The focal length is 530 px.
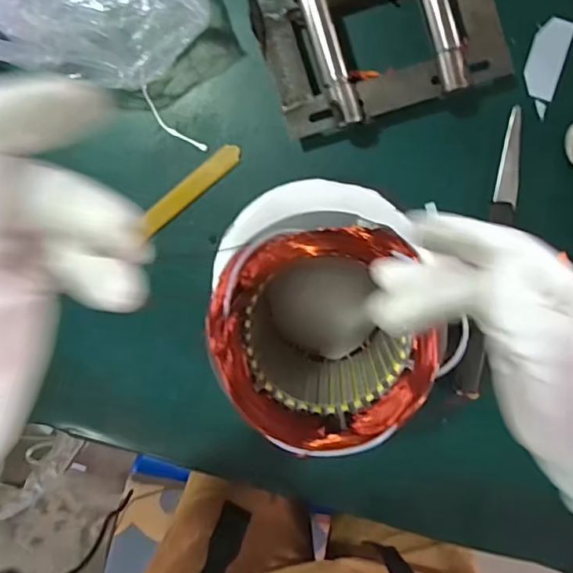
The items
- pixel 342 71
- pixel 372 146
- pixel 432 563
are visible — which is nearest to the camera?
pixel 342 71

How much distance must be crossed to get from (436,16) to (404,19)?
53 millimetres

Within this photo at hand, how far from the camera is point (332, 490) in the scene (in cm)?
59.7

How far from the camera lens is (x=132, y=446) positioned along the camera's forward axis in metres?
0.55

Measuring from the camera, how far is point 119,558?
0.88 metres

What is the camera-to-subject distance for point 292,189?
0.47m

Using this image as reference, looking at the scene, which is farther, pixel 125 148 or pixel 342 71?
pixel 125 148

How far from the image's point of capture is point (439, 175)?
472 mm

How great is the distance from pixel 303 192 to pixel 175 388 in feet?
0.73

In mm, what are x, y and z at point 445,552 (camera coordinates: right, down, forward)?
(168, 278, 563)

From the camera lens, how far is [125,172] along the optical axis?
0.51m

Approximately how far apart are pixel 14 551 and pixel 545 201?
157.9 cm

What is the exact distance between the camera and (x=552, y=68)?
1.475 ft

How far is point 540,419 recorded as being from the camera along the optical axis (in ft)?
0.74

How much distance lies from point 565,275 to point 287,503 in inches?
19.26

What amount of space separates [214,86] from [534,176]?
0.994 feet

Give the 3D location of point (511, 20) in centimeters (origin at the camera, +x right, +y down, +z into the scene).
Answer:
(20.3, -23.9, 44.6)

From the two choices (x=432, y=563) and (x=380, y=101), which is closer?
(x=380, y=101)

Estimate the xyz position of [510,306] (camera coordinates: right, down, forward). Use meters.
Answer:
(0.097, 0.009, 0.222)

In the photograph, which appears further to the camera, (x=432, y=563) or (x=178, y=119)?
(x=432, y=563)

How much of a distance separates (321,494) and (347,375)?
197mm

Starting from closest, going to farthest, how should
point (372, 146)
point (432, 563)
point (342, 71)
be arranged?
point (342, 71)
point (372, 146)
point (432, 563)

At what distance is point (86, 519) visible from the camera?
4.748ft
